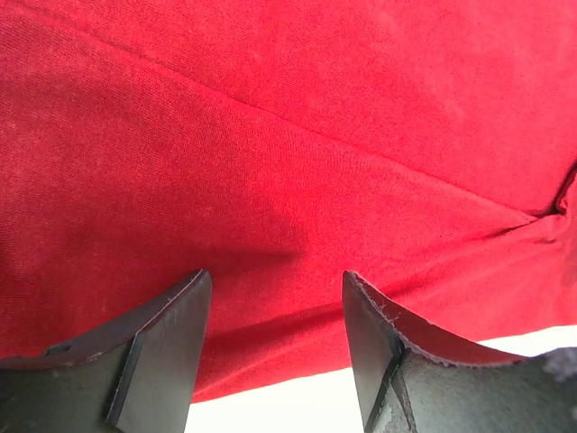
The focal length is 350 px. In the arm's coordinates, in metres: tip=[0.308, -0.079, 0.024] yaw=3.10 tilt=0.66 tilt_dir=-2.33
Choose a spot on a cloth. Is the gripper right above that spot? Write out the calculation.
Cloth: pixel (279, 146)
Spot straight below the gripper: (262, 263)
Offset right in the image ≈ 0.010 m
Offset up in the image ≈ 0.051 m
Image right, in the arm's axes = (cos(yaw), sin(yaw)) = (cos(3.10), sin(3.10)) = (-0.999, 0.042)
Image up, in the arm's axes = (-sin(yaw), cos(yaw)) = (-0.042, -0.999)
Move = offset right × image right + offset up × image up = 0.010 × (-0.999, 0.042) + 0.051 × (-0.042, -0.999) = (-0.012, -0.051) m
New position = tip + move = (0.308, -0.079) + (-0.012, -0.051) = (0.296, -0.130) m
Distance to move = √((-0.012)² + (-0.051)²) = 0.052 m
Lined up (within 0.02 m)? 0.052 ≥ 0.02, so no
